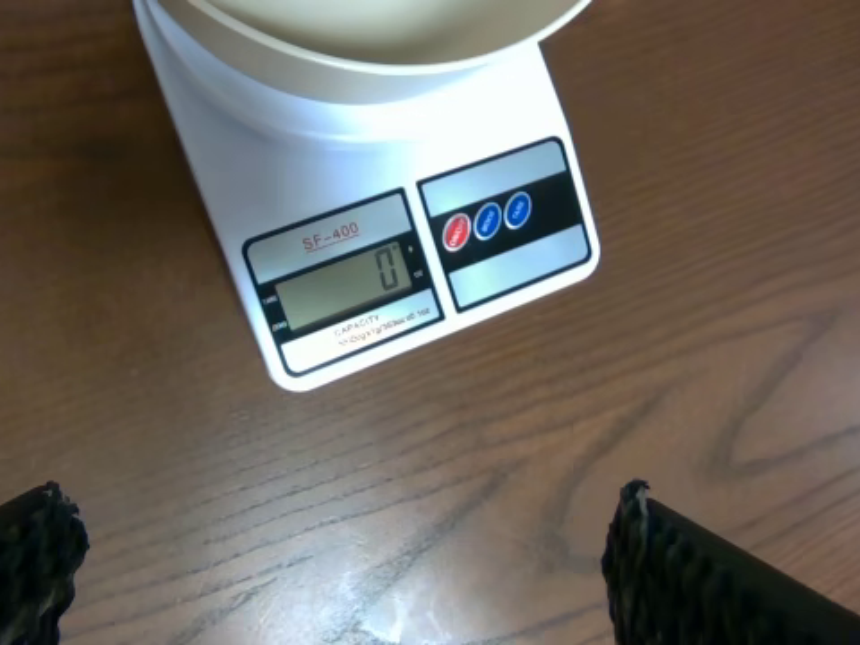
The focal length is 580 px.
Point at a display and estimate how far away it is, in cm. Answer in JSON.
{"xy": [346, 285], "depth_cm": 22.5}
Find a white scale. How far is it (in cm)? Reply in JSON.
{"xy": [402, 208], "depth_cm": 22.8}
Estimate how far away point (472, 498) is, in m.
0.251
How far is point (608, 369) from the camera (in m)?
0.266
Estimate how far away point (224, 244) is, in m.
0.214
